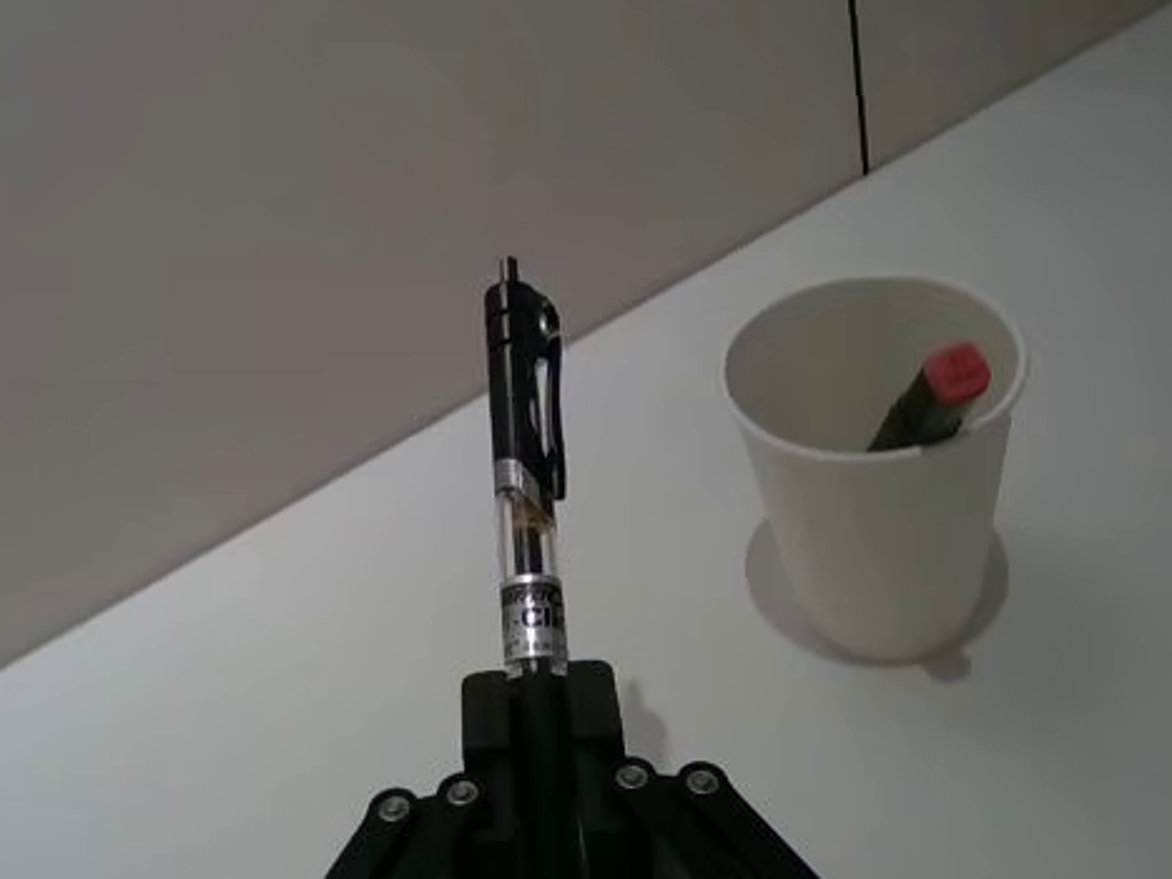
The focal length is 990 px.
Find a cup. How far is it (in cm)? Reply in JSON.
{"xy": [867, 531], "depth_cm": 29.9}
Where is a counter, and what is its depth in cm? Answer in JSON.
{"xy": [1118, 782], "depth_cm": 29.1}
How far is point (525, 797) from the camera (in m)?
0.155
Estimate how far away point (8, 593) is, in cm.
46.5
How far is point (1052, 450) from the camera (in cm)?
38.7
